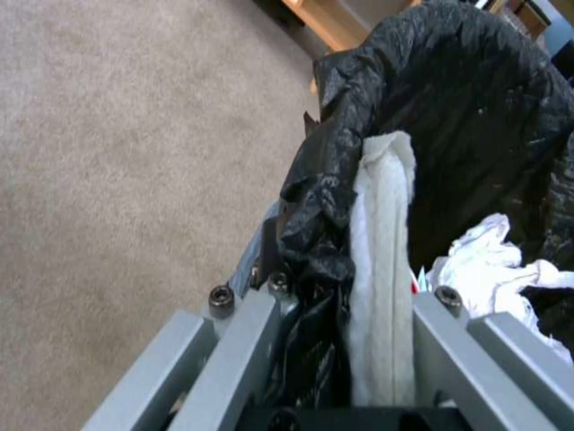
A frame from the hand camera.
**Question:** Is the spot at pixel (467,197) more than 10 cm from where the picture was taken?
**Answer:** Yes

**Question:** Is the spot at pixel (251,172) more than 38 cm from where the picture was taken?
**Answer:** Yes

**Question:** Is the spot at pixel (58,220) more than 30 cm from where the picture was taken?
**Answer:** Yes

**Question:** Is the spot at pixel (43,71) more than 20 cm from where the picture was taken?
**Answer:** Yes

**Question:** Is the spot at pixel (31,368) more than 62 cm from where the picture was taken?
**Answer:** No

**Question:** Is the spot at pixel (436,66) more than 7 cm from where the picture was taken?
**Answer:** Yes

